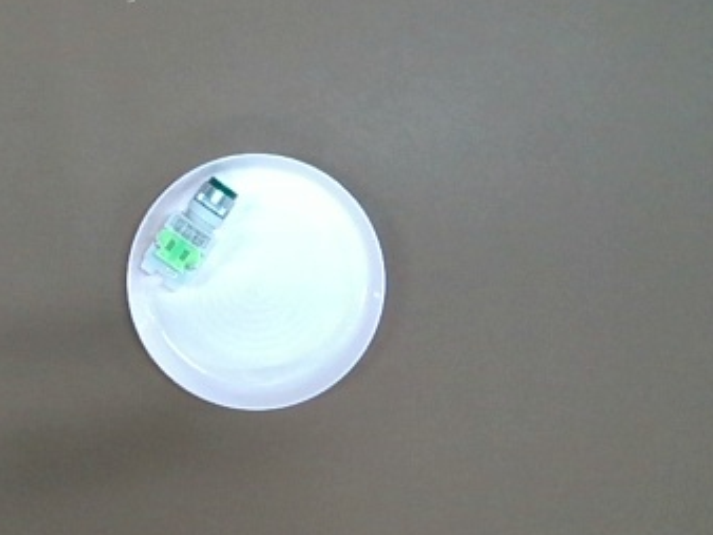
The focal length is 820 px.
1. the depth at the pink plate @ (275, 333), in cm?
~59.8 cm
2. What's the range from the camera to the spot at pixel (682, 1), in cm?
~61.7 cm
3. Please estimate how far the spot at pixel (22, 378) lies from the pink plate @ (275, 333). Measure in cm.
~19.4 cm
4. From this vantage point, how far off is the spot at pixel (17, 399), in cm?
~58.6 cm
